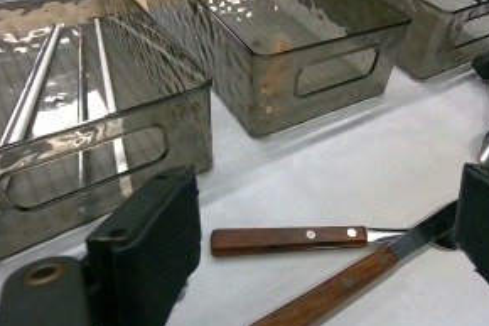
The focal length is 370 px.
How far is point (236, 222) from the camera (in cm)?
24.1
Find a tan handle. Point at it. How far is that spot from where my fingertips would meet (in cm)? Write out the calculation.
Where the fingertips would meet: pixel (330, 185), depth ≈ 11.4 cm
Tan handle: pixel (238, 240), depth ≈ 22.1 cm
Forward = object depth - fingertip depth = 22.1 - 11.4 = 10.7 cm
Right of the fingertips ≈ -4.6 cm
Down from the fingertips ≈ 4.0 cm
Distance = √(forward² + right² + down²) = √(10.7² + (-4.6)² + 4.0²) = 12.3 cm
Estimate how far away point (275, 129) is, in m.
0.298
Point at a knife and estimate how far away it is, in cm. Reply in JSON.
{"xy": [280, 325], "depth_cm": 19.0}
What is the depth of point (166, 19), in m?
0.376
